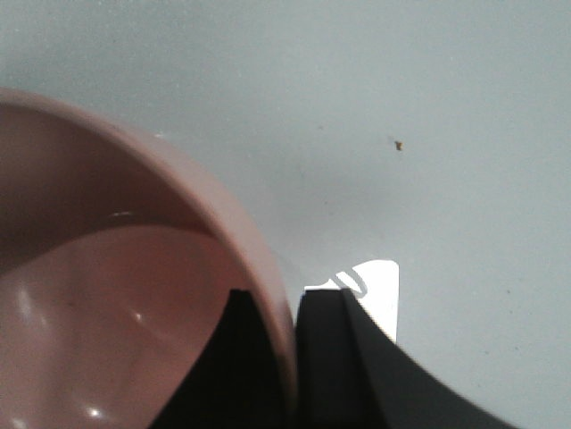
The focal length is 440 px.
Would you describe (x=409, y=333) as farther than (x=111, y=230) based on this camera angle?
Yes

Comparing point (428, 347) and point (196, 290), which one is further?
point (428, 347)

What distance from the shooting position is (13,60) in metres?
0.170

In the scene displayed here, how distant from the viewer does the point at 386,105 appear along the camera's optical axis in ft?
0.586

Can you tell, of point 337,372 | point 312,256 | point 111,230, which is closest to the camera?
point 337,372

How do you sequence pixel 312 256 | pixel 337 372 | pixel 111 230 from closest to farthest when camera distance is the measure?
pixel 337 372 < pixel 111 230 < pixel 312 256

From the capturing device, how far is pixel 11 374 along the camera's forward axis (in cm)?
14.7

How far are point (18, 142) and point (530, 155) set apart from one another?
18.7cm

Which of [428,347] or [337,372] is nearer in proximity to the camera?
[337,372]

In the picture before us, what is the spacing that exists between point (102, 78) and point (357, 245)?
121 millimetres

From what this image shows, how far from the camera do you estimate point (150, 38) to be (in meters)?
0.172

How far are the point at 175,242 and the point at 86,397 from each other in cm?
6.0

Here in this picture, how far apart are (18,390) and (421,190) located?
6.45 inches

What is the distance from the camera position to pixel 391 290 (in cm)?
18.3

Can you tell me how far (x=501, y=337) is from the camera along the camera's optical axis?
187 millimetres

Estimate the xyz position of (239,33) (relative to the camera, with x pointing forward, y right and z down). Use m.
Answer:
(0.174, -0.020, -0.068)

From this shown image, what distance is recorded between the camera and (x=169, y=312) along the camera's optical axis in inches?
6.35

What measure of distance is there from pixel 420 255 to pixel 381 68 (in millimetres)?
78

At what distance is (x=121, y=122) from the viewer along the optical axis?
0.555 feet

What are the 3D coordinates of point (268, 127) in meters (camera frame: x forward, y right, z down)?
(0.176, -0.009, -0.031)

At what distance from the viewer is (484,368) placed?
18.7cm

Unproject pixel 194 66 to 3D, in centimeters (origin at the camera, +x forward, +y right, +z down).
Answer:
(17.3, -3.8, -5.5)
